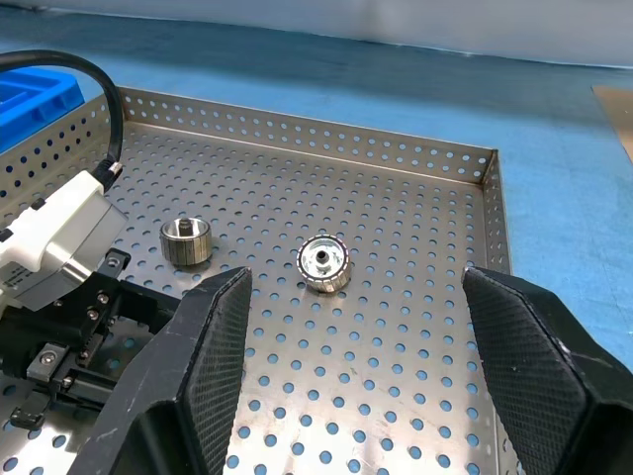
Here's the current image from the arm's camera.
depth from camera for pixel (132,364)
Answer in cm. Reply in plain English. Seen from the camera, pixel (132,364) lies at a depth of 6.3 cm.
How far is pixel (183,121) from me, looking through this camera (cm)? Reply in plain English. The camera sees pixel (183,121) at a depth of 41.6 cm.
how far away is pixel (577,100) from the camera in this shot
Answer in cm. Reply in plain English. From the viewpoint of this photo, pixel (577,100) is 49.5 cm away.
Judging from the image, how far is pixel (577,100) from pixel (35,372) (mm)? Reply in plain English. As the crow flies, pixel (577,100) to pixel (35,372) is 609 mm.
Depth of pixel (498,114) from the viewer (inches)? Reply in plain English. In camera coordinates, pixel (498,114) has a depth of 18.1 in.
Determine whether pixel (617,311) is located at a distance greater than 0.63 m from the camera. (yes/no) no
